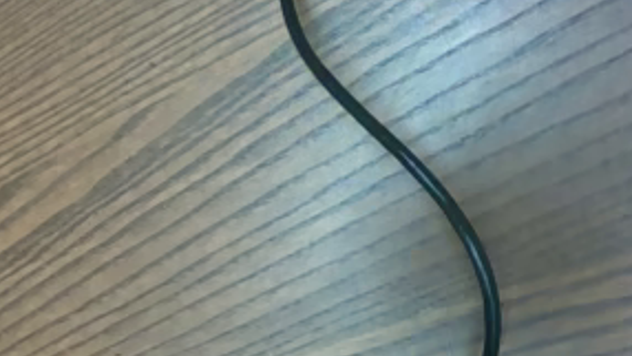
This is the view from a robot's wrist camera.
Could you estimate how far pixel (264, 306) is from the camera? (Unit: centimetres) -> 29.1
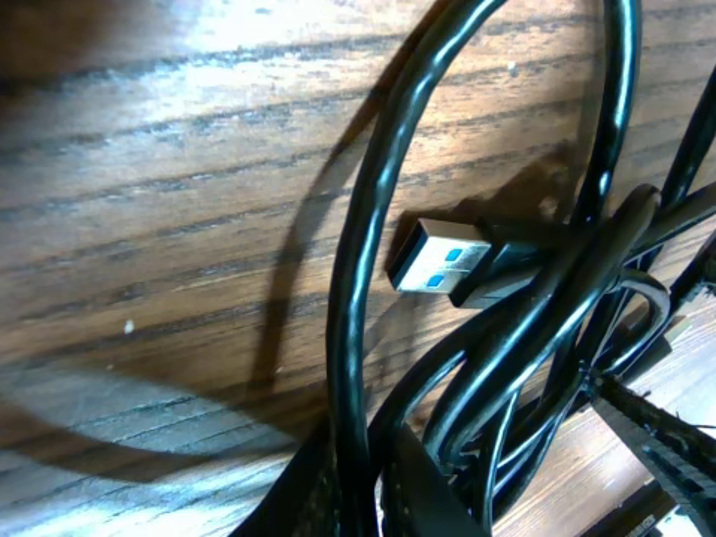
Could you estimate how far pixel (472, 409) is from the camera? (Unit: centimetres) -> 7.9
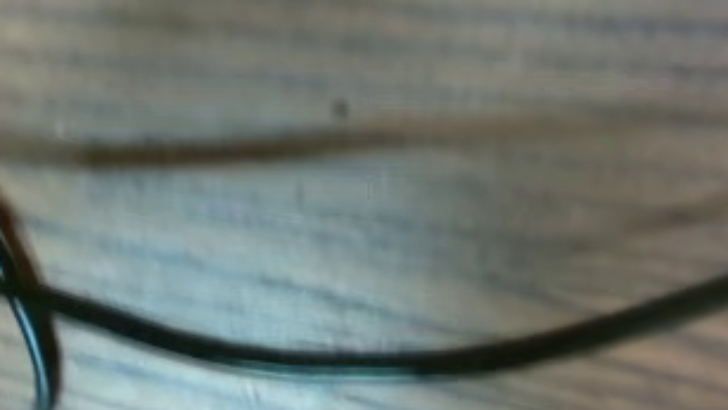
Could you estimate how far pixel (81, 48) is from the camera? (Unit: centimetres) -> 12.8
